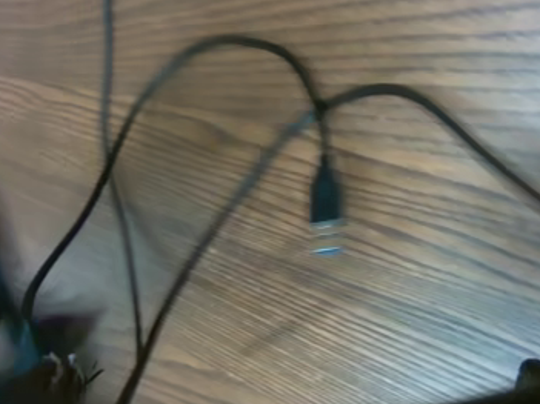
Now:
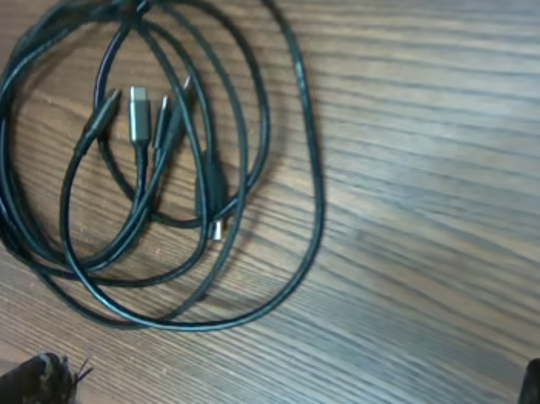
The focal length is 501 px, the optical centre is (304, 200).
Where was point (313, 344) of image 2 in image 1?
[476, 352]
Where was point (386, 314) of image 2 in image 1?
out of view
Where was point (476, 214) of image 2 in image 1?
out of view
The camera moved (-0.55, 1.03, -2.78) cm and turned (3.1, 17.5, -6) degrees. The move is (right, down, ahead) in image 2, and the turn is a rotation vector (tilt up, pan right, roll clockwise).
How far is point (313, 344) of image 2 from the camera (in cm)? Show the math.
In image 1: (476, 352)
Lens distortion: small
With the camera's turn undone = (476, 352) rotated by (-3.1, -17.5, 6) degrees = (301, 383)
Parallax in y = 383 - 344 = 39 px
Pixels from centre = 383 - 200 = 183 px
Depth = (focal length * move down - pixels from centre * move ahead) / parallax = (501 * 1.03 - 183 * (-2.78)) / 39 = (516.03 - (-508.74)) / 39 = 1024.77 / 39 = 26.3 cm
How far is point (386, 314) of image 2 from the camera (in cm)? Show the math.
In image 1: out of view, so can't triangulate
Depth by eye: about 24.9 cm
